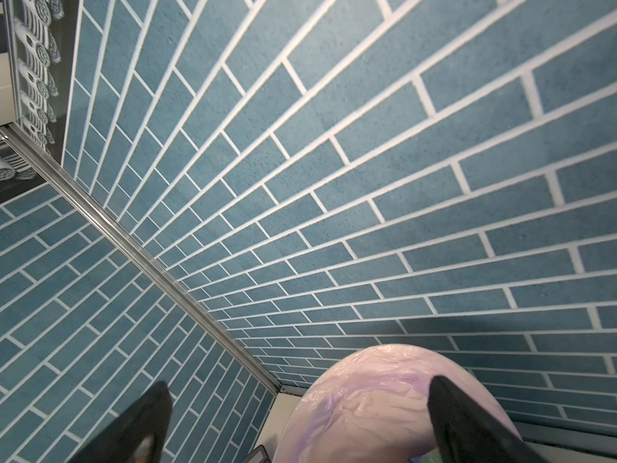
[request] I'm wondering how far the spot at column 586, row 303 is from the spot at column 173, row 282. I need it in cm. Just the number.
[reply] 79.6
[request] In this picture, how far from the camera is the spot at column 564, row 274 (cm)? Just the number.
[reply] 28.2
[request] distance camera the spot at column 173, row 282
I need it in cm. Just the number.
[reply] 70.8
